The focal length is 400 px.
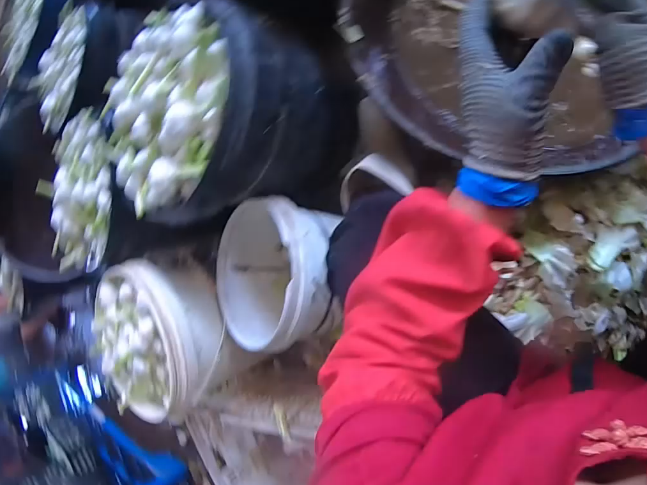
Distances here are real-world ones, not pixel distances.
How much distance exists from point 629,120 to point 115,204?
790mm

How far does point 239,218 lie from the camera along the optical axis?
748 mm

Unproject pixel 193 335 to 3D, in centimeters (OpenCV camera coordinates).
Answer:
(-25.4, 17.4, 71.2)

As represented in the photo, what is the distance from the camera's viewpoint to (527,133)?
229 millimetres

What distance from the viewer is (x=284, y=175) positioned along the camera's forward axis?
2.254 feet

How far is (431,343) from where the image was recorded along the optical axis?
0.289 meters

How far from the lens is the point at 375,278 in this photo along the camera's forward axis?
0.307 meters

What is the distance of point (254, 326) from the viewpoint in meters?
0.776

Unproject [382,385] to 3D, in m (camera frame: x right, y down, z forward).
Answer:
(0.040, 0.104, 0.270)

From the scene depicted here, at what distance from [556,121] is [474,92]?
1.340 feet

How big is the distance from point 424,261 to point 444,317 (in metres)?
0.044

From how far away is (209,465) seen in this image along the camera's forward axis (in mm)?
905

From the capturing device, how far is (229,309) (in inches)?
30.40

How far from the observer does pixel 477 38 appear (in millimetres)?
244

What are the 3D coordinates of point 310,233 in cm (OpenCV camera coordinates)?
(-2.1, -1.5, 63.6)
